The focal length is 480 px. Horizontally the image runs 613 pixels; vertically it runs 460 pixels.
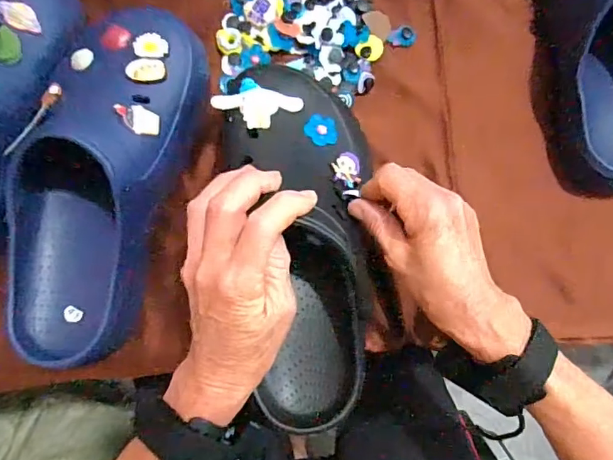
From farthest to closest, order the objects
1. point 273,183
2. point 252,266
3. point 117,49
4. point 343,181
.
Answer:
point 117,49
point 343,181
point 273,183
point 252,266

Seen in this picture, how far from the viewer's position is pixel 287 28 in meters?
0.439

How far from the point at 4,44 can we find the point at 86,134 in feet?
0.351

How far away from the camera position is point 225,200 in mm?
292

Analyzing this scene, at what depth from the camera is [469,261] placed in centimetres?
29.8

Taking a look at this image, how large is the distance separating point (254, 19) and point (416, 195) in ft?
0.802

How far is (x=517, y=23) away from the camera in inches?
17.07

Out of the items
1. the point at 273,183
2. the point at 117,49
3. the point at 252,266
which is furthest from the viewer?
the point at 117,49

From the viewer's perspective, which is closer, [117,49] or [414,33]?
[117,49]

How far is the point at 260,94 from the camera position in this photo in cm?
37.6

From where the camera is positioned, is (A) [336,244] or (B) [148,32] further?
(B) [148,32]

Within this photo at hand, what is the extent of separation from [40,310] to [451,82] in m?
0.383

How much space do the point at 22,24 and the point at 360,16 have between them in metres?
0.264

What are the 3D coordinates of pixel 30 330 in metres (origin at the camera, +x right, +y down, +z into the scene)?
(-0.198, 0.076, 0.382)

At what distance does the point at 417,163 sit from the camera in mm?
407

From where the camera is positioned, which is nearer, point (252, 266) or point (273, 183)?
point (252, 266)

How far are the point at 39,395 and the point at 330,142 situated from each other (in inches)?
30.75

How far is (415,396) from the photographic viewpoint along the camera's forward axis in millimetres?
515

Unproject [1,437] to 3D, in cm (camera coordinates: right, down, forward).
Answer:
(-49.3, 34.8, 85.4)

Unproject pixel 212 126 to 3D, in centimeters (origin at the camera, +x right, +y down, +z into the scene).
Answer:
(-7.5, -8.6, 43.7)

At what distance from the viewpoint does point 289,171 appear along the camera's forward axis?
0.355 m

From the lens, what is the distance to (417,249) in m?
0.296

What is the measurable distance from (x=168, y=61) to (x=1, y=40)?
0.115 metres
